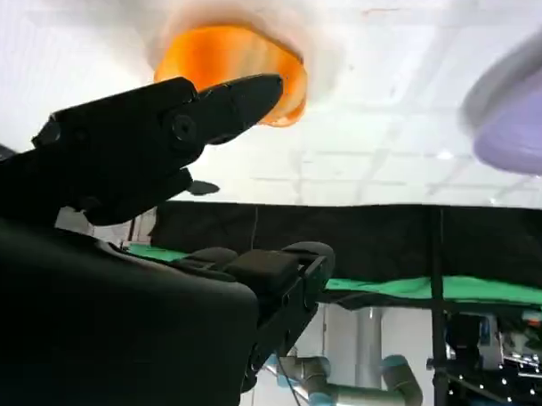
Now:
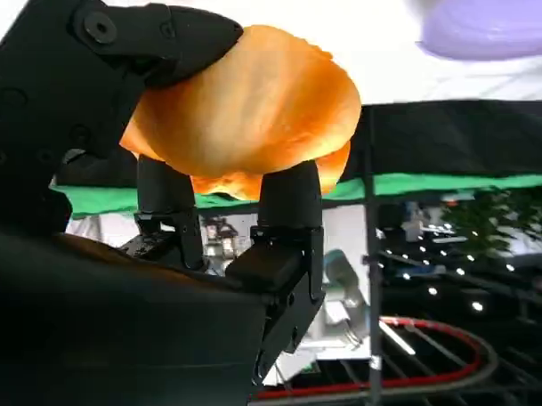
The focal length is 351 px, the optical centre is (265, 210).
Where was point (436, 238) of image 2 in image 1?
[522, 371]
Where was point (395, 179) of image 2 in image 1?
[466, 283]
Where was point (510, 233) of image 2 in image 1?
out of view
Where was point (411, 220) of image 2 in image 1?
[490, 344]
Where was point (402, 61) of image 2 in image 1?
[462, 167]
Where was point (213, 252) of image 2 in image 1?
hidden
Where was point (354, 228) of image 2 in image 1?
[422, 338]
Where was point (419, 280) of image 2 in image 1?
out of view
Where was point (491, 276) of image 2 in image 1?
out of view
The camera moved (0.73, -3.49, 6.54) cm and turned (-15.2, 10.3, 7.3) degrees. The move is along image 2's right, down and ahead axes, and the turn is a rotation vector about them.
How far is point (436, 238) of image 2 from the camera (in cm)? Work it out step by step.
In image 1: (522, 371)
Lens distortion: small
Without the rotation = (522, 371) rotated by (15.2, -10.3, -7.3) degrees = (433, 234)
Disparity in y = 234 − 238 = -4 px, too small to triangulate
Estimated depth ≈ 546.4 cm
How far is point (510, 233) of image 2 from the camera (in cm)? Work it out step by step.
In image 1: out of view, so can't triangulate
Estimated depth ≈ 387.1 cm
